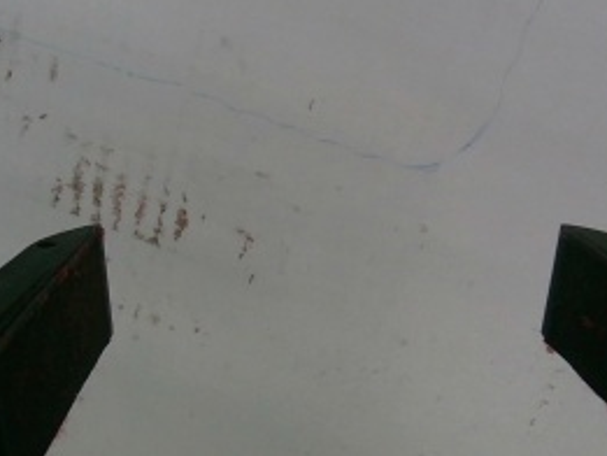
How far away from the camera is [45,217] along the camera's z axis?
252 millimetres

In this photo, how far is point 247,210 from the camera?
0.785 ft

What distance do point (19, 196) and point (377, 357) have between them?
7.78 inches

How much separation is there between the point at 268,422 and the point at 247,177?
0.131 metres

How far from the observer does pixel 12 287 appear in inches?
2.74

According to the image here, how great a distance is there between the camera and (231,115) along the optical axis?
22.9 centimetres

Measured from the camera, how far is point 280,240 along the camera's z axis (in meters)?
0.241

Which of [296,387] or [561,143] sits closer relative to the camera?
[561,143]

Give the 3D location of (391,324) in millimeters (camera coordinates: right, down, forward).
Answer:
(42, 46, 246)

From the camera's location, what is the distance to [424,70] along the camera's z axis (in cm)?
21.6

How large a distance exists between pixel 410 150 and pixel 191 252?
11.4 cm

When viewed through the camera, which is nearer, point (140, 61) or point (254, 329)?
point (140, 61)

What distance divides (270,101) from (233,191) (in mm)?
46

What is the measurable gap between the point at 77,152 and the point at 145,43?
0.063 meters

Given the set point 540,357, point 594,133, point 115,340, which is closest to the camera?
point 594,133

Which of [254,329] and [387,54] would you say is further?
[254,329]

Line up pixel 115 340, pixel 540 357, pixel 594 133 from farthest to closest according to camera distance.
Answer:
pixel 115 340
pixel 540 357
pixel 594 133

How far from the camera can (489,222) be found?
229 mm

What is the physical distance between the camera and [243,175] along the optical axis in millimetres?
235

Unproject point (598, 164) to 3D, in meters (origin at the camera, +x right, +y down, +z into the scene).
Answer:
(0.124, -0.027, 0.218)

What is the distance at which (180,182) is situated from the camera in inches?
9.41

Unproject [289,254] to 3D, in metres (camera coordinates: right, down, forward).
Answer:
(-0.007, 0.013, 0.243)

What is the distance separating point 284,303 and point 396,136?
9.6 centimetres
